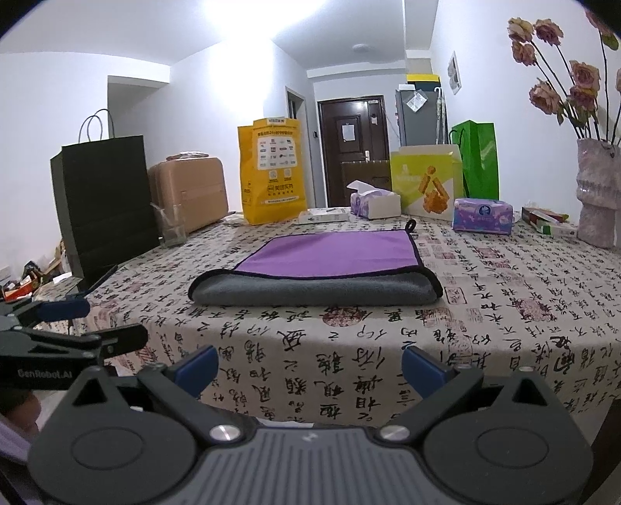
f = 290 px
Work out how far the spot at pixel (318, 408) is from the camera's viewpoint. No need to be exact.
26 cm
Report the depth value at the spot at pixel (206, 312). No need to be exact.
32 cm
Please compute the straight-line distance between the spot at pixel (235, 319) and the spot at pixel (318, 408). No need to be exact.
13 cm
